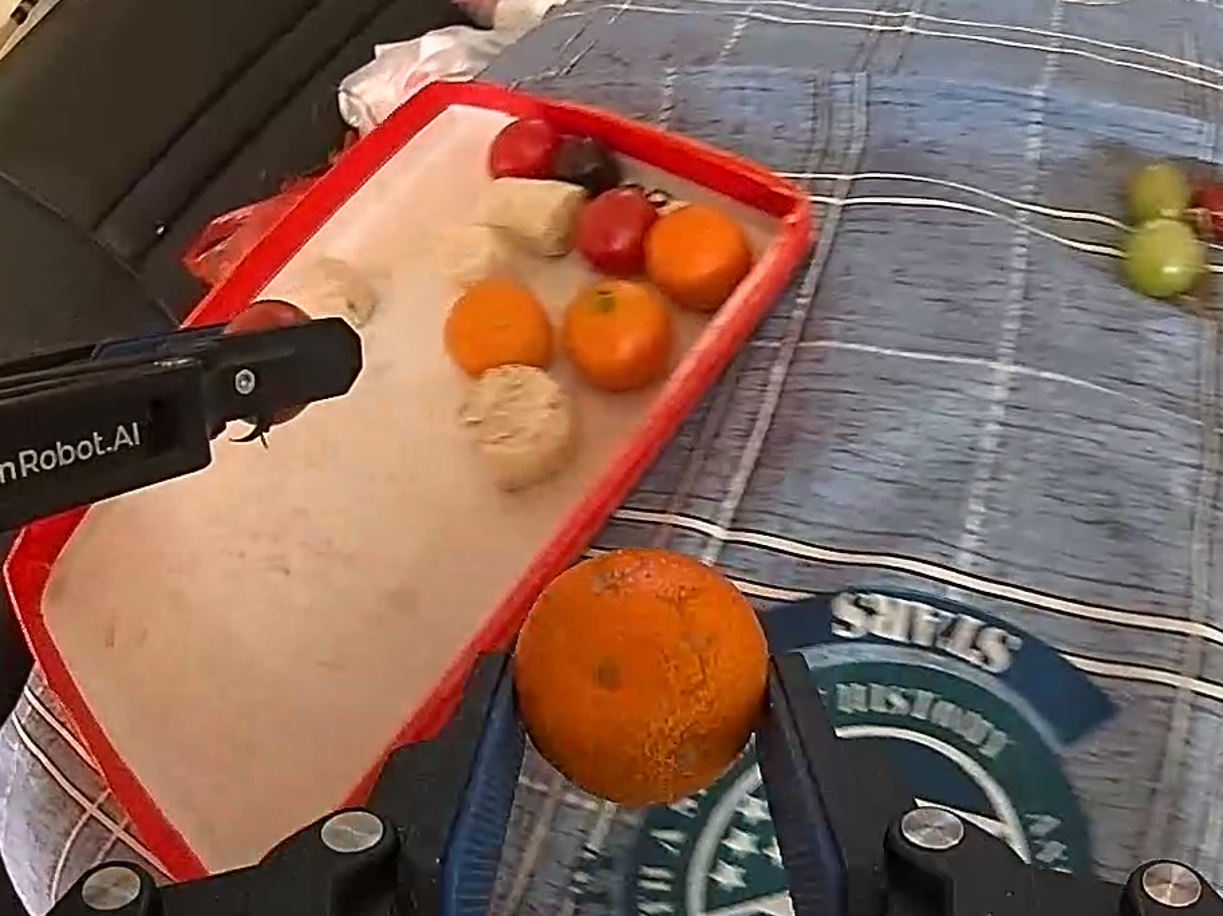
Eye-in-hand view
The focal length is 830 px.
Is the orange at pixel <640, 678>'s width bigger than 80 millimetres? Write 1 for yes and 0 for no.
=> 0
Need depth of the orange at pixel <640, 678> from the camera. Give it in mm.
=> The z-distance from the camera to the orange at pixel <640, 678> is 103 millimetres.
